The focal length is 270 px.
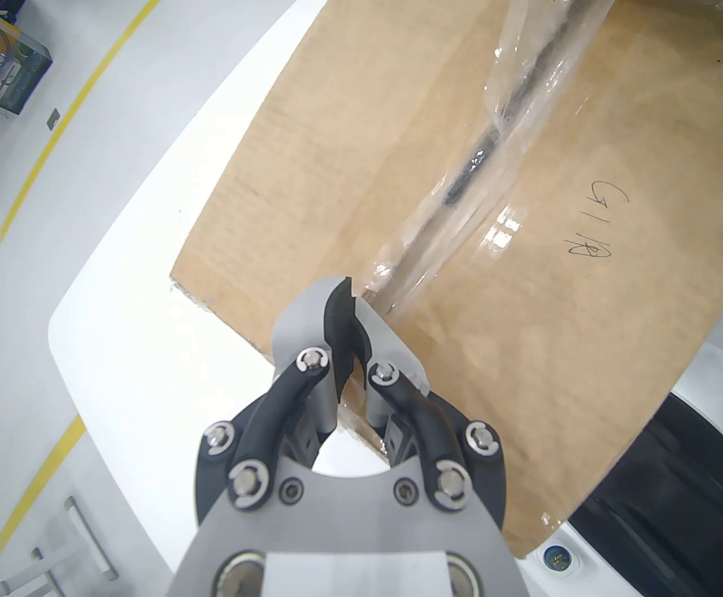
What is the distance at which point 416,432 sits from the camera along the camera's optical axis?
0.070 meters

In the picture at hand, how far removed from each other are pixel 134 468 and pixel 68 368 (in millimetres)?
208

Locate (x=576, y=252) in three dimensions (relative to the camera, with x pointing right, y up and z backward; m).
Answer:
(0.095, 0.021, -0.110)

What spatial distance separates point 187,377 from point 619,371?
0.424 meters

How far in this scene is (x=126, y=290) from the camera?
1.284 ft

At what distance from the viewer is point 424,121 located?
128 mm

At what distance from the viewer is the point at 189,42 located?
124.5 cm

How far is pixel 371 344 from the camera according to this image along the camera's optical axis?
0.098 metres

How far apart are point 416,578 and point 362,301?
8.8 cm

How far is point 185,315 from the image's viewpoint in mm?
362

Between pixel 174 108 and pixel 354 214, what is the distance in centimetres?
165.1

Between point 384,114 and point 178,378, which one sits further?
point 178,378

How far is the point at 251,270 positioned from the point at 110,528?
75.05 inches

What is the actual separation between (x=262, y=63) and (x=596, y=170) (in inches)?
16.44

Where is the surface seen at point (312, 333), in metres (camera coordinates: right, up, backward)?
(-0.013, -0.010, -0.088)

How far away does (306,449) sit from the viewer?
8.4 cm

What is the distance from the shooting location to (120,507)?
1.173 meters

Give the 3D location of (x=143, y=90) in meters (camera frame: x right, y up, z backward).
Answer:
(-1.090, 1.098, -1.299)

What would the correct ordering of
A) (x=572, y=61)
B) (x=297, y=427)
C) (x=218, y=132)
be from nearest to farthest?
(x=297, y=427) → (x=572, y=61) → (x=218, y=132)

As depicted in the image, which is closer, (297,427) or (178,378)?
(297,427)

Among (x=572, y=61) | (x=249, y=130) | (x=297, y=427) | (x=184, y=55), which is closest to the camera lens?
(x=297, y=427)

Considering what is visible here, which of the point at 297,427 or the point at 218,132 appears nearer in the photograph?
the point at 297,427

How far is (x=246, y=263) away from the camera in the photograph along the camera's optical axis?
0.150m
